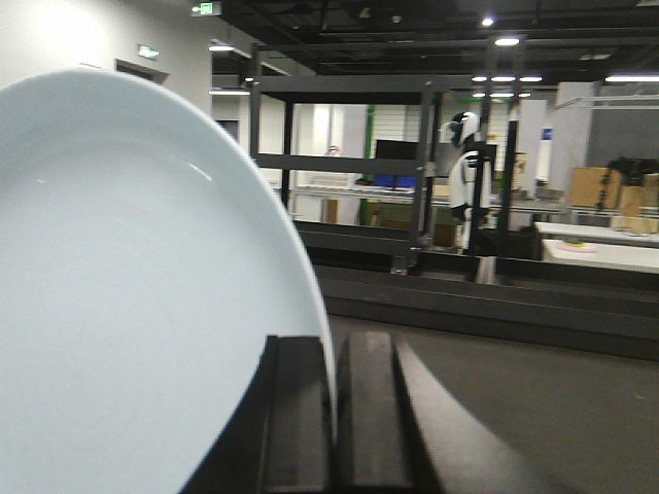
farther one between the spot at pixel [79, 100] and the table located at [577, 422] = the table located at [577, 422]
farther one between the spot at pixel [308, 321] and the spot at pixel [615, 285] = the spot at pixel [615, 285]
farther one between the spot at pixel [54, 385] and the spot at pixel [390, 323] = the spot at pixel [390, 323]
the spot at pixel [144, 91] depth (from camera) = 0.14 meters
